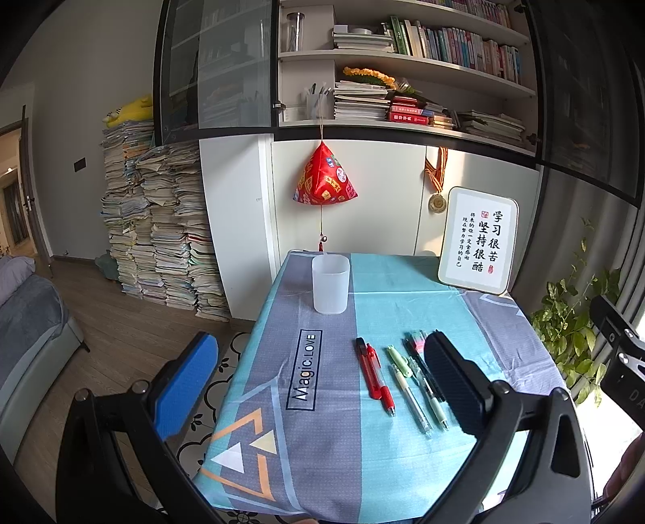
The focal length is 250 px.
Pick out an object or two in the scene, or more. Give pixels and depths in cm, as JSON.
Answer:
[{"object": "red pyramid ornament", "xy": [325, 177], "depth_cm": 67.2}, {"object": "red pen", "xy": [375, 375], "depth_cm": 33.7}, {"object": "frosted plastic cup", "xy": [331, 284], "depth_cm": 43.5}, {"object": "framed calligraphy sign", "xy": [478, 240], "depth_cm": 50.9}]

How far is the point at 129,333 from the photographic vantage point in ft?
3.331

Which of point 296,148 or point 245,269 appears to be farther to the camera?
point 245,269

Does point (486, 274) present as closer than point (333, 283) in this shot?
No

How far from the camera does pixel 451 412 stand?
0.878 ft

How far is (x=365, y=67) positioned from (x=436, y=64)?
28.2cm

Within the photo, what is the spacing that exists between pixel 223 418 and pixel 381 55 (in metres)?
1.015

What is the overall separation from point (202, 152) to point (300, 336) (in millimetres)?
710

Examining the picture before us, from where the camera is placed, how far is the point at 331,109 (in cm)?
74.1

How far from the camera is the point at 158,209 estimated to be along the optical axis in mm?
971

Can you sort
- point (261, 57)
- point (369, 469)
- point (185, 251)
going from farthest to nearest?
1. point (185, 251)
2. point (261, 57)
3. point (369, 469)

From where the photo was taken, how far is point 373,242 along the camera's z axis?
89.2cm

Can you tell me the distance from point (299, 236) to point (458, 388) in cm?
86.8

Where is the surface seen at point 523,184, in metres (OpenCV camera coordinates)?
(0.773, -0.303, 0.687)

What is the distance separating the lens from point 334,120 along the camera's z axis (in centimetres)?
71.4

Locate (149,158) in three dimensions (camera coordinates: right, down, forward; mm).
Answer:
(-800, -480, 850)

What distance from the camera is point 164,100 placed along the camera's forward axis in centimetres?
28.0

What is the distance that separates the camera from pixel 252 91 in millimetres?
564
